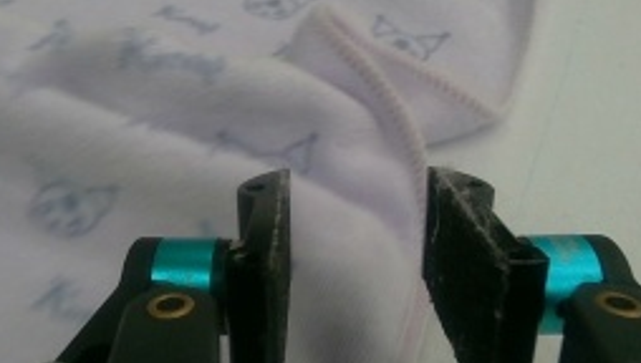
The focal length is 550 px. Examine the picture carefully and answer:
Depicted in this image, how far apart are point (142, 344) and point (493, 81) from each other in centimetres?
16.5

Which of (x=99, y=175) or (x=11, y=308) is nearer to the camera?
(x=11, y=308)

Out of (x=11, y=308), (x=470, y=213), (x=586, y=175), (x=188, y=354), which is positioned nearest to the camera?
(x=188, y=354)

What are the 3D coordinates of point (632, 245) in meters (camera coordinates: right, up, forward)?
(0.087, -0.018, 0.156)

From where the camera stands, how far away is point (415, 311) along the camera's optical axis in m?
0.123

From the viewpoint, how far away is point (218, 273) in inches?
3.07

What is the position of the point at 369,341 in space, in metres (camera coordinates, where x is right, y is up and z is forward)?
(0.012, -0.038, 0.130)

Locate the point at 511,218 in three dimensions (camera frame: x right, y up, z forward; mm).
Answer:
(55, -11, 160)

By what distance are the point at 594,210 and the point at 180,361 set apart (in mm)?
142

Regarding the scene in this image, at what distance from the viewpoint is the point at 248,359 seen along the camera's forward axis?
0.257 feet

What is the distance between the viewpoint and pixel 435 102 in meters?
0.182

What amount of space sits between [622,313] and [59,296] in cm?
10.8

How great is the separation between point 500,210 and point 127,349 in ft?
0.411

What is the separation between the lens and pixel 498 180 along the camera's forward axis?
6.62 inches

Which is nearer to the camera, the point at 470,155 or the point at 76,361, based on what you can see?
the point at 76,361

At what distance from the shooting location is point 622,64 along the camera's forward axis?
20.6 centimetres

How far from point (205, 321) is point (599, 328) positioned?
4.7 cm

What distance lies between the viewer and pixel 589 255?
7.9 centimetres

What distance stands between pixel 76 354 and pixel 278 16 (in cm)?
16.7

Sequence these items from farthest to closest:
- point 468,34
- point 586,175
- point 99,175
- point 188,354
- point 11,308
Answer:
point 468,34 > point 586,175 > point 99,175 > point 11,308 > point 188,354

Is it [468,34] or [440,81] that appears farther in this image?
[468,34]

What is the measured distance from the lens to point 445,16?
213 mm

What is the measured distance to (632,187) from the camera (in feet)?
0.556
